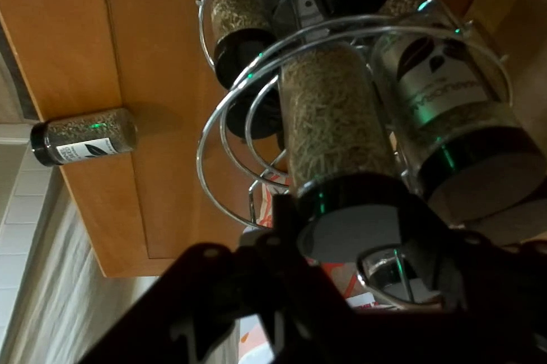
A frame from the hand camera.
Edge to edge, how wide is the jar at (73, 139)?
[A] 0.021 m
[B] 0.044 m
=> [B] 0.044 m
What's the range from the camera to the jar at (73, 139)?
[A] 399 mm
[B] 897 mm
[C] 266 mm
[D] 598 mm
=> [A] 399 mm
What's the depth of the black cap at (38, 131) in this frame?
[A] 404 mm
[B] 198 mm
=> [A] 404 mm
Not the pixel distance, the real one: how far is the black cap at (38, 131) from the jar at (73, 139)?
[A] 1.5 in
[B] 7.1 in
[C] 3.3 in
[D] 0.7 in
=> [A] 1.5 in
